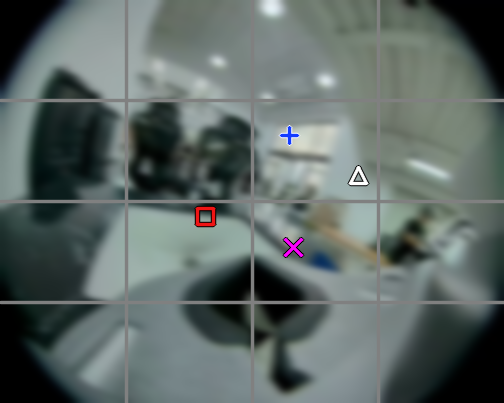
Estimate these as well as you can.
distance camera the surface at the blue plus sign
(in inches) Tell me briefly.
217.0 in, roughly.
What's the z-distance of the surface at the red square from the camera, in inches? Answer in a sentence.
Its depth is about 16.1 in.
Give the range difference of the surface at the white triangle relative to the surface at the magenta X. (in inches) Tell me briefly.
105.2 in.
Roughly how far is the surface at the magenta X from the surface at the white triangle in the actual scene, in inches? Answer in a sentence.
That's roughly 172.2 in.
